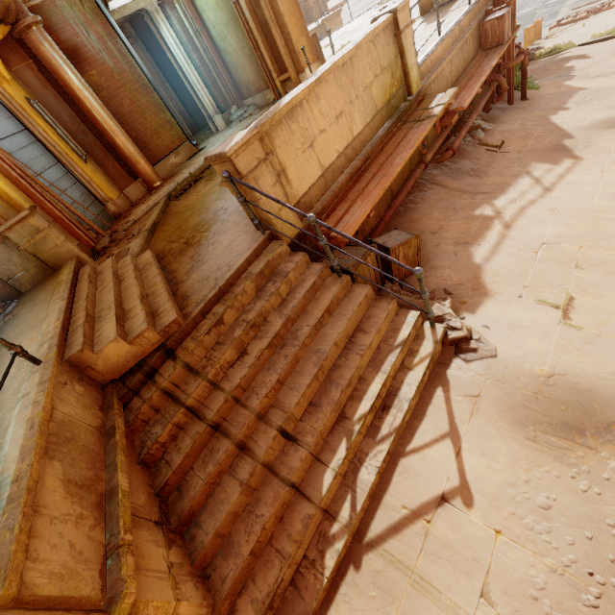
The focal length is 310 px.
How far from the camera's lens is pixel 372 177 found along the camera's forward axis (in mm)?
5402

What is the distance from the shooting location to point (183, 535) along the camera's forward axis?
2.89 m

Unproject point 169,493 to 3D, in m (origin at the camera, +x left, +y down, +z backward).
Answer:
(1.37, 1.85, -3.06)

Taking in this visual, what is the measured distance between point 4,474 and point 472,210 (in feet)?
23.8

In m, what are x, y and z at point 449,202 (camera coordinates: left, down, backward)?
(-2.99, -2.22, -6.49)

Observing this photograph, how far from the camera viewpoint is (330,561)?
2.76 meters

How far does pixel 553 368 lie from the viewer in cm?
334

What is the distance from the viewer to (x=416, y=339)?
3.87m

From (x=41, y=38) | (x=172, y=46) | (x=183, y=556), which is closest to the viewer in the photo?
(x=183, y=556)

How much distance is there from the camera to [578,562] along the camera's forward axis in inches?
89.6

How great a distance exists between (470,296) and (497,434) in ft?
6.67

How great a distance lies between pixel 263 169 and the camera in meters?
4.08

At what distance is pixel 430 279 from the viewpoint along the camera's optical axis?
16.0 feet

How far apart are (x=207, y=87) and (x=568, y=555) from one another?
13990 mm

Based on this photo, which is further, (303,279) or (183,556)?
(303,279)

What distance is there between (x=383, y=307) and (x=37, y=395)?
3653 mm

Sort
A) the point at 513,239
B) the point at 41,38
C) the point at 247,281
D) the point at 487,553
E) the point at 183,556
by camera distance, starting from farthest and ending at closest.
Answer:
the point at 41,38
the point at 513,239
the point at 247,281
the point at 183,556
the point at 487,553

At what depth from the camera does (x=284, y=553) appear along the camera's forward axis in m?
2.79

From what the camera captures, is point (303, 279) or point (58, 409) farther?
point (303, 279)

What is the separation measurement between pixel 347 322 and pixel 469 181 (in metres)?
5.49

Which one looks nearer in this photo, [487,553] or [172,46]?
[487,553]

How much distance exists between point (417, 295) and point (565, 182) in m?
4.52

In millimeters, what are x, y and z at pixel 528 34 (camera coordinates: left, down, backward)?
(-11990, -14864, -16719)
